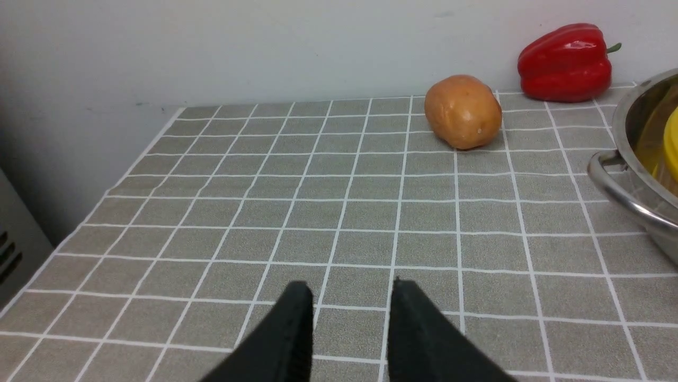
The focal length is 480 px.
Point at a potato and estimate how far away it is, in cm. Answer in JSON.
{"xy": [463, 111], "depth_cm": 42.9}
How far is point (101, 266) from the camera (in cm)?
38.4
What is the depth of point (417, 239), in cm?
36.7
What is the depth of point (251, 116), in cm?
56.9
